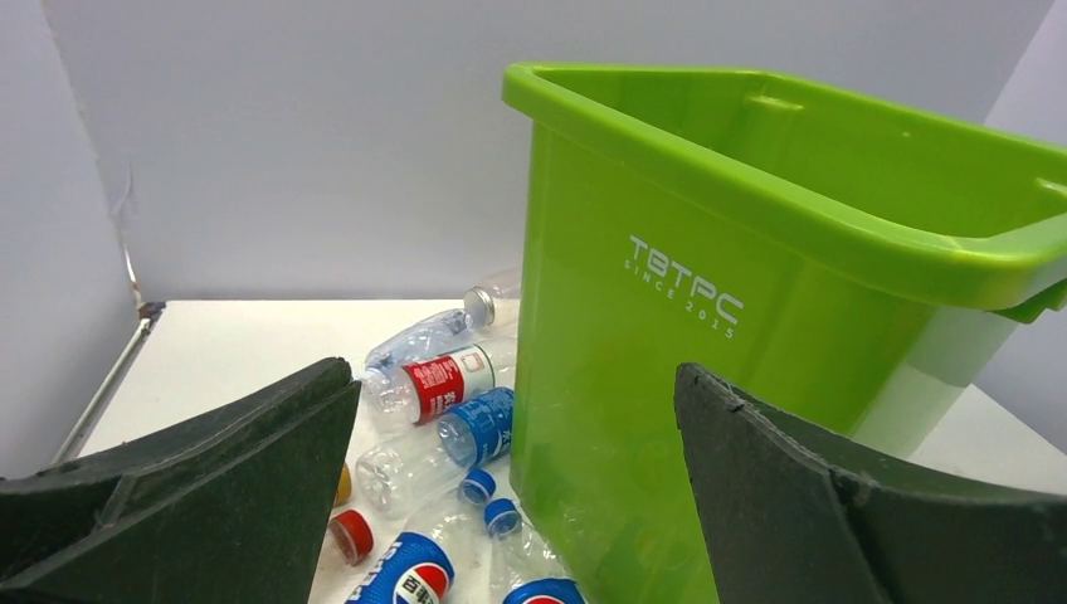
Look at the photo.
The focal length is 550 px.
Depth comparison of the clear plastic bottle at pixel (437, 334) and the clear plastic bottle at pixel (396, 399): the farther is the clear plastic bottle at pixel (437, 334).
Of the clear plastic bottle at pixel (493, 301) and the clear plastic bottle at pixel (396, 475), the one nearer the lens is the clear plastic bottle at pixel (396, 475).
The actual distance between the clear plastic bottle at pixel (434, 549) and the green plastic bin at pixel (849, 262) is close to 36 centimetres.
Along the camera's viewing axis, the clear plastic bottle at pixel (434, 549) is 42 centimetres out.
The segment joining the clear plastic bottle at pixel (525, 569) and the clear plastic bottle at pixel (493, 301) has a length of 35 centimetres.
